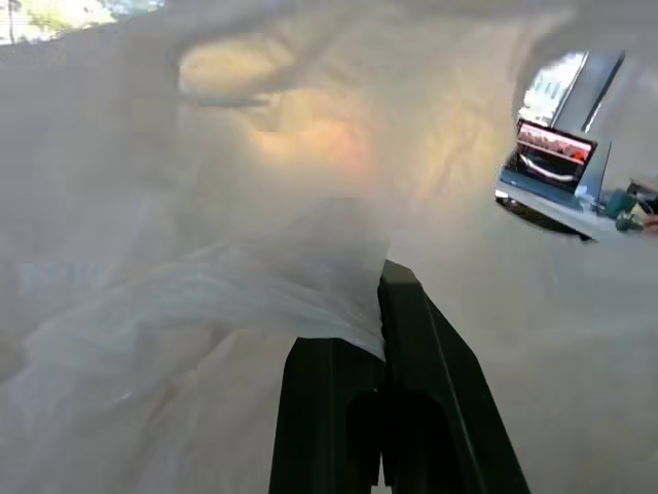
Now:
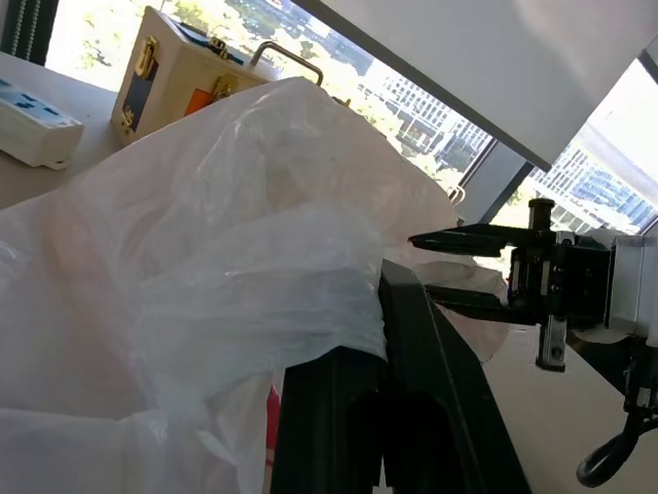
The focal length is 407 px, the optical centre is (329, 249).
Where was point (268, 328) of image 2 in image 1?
moved
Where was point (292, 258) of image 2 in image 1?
moved
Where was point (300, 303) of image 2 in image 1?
moved
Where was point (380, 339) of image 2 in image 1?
on the gripper
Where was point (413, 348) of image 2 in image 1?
on the gripper
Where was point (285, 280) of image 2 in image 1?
moved
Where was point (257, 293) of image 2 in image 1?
moved
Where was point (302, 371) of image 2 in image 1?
on the gripper
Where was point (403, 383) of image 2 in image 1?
on the gripper
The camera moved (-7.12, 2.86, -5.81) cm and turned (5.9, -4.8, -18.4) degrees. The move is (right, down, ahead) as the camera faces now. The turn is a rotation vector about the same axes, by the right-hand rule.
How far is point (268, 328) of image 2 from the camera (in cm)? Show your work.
Match in image 1: it moved, so can't triangulate
Estimated depth ~ 6.7 cm
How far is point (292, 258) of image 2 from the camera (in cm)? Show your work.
Match in image 1: it moved, so can't triangulate
Estimated depth ~ 7.3 cm
